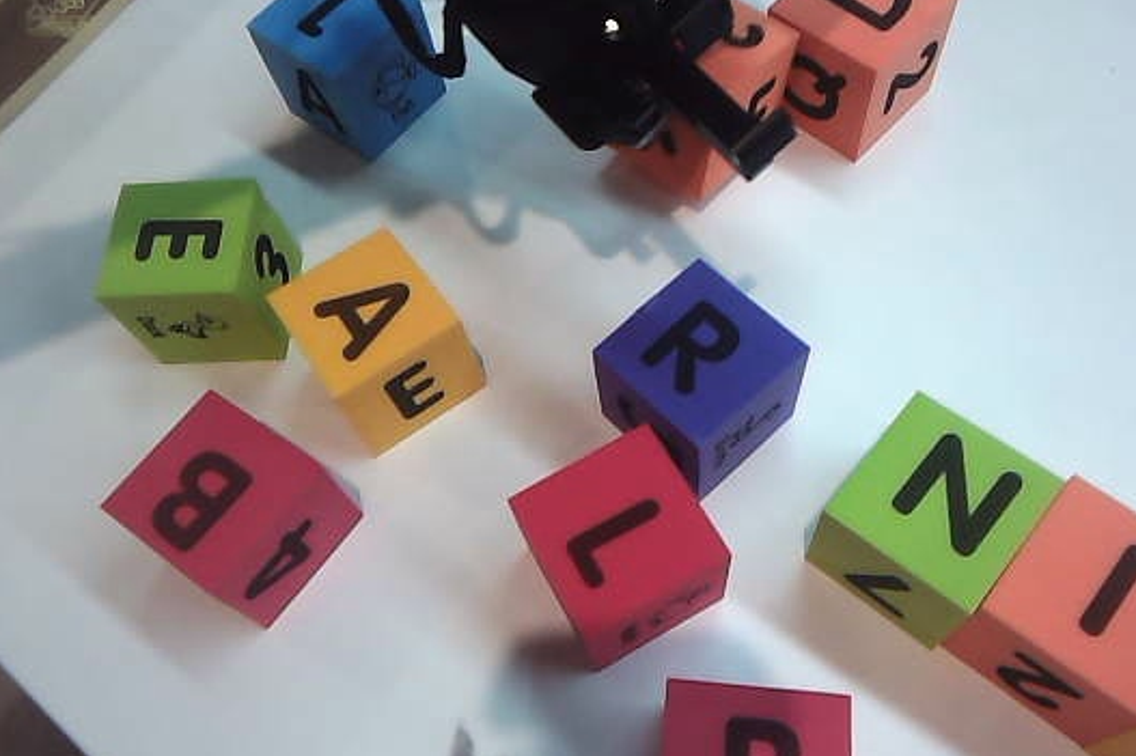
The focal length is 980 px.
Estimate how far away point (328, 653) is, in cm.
33.9
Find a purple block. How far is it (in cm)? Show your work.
Position in the image: (697, 369)
Edge pixels: (654, 430), (756, 304)
Size in pixels = √((756 - 654)² + (430 - 304)²) = 162 px
Physical size ≈ 5.3 cm
Distance from the camera = focal length × physical size / size in pixels = 980 × 5.3 / 162 = 32.1 cm
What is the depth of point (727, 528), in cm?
34.4
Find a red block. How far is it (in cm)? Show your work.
Position in the image: (615, 541)
Edge pixels: (577, 459), (670, 627)
Size in pixels = √((670 - 577)² + (627 - 459)²) = 192 px
Physical size ≈ 6.3 cm
Distance from the camera = focal length × physical size / size in pixels = 980 × 6.3 / 192 = 32.2 cm
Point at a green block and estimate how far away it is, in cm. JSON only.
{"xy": [197, 266], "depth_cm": 34.9}
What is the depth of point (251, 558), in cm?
30.9
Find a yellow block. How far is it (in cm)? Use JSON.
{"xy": [378, 334], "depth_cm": 33.1}
